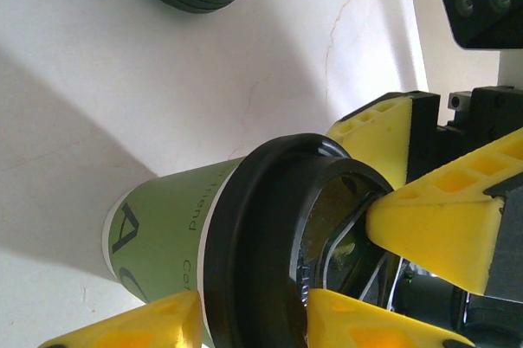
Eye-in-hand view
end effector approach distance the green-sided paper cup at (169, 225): 3.3 centimeters
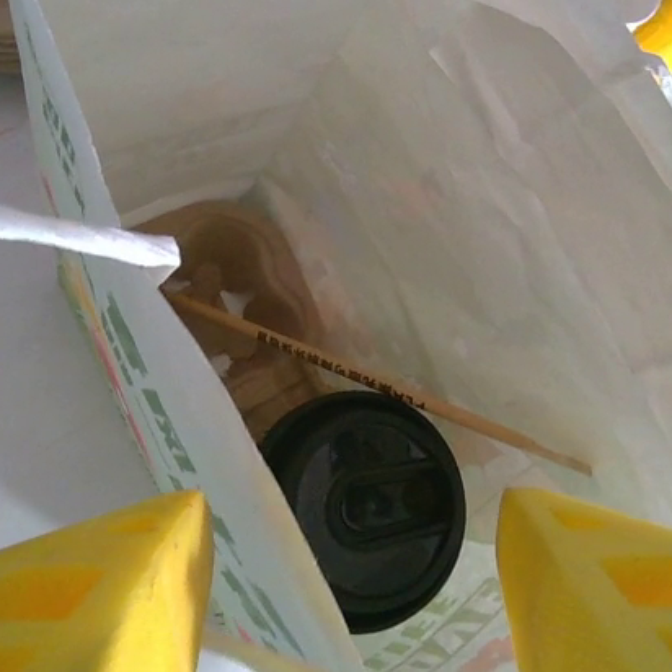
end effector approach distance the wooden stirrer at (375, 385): 15.2 centimeters
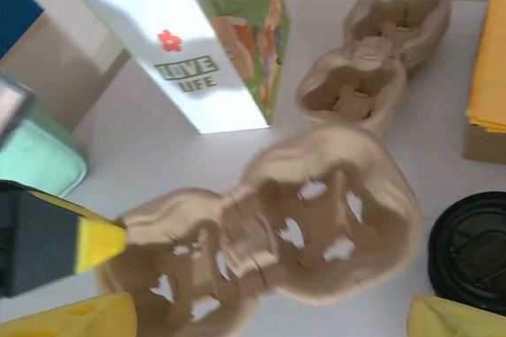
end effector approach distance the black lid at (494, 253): 14.5 centimeters
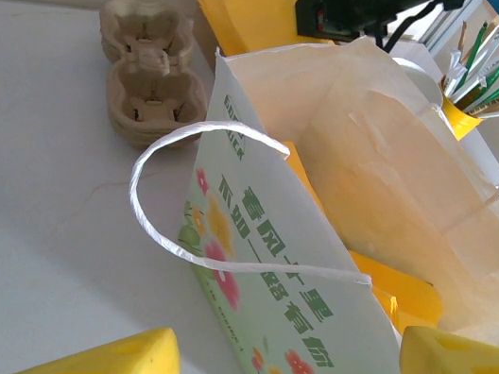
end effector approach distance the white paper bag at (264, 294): 13.4 centimeters
